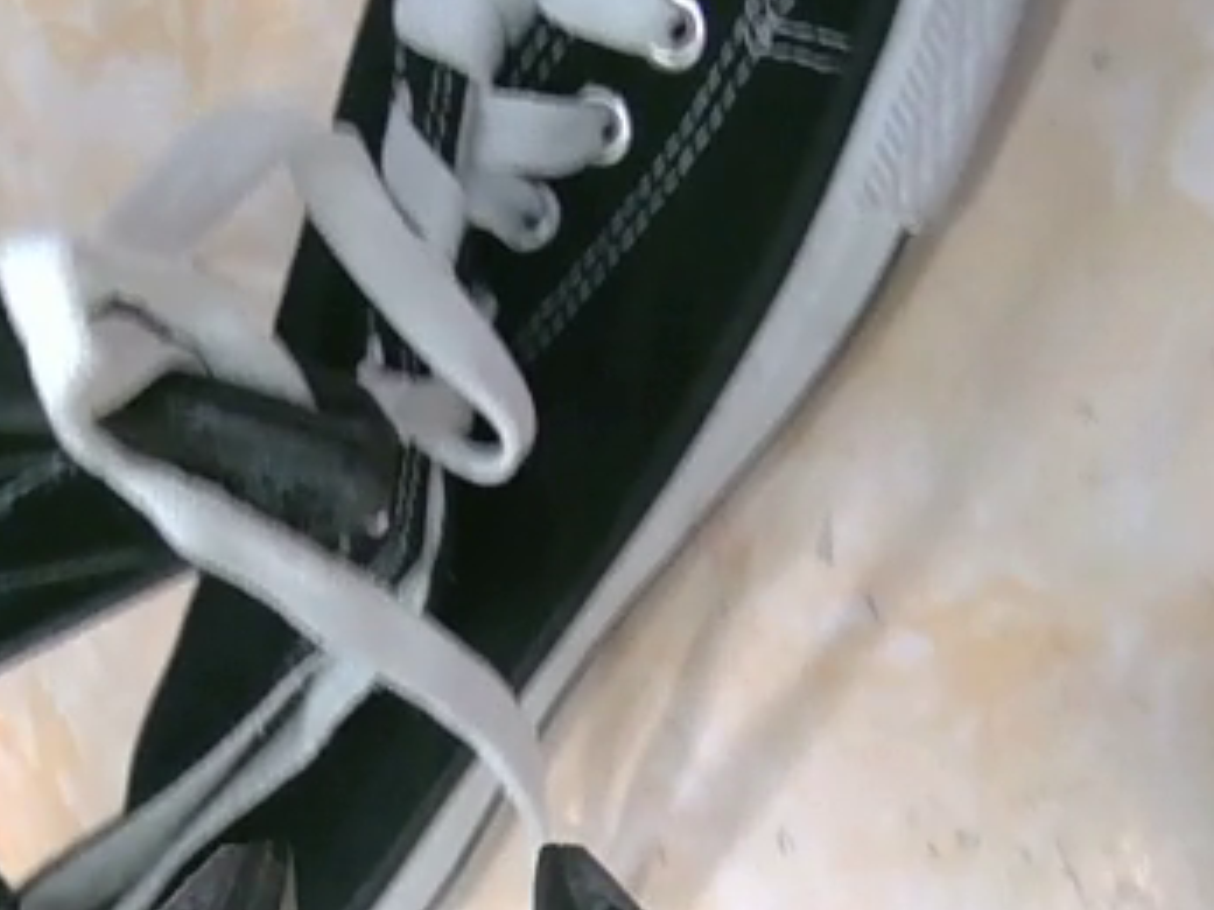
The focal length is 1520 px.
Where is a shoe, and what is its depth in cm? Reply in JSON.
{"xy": [697, 1], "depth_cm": 18.6}
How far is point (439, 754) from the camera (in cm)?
23.8
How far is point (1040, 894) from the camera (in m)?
0.21
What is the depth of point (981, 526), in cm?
20.7
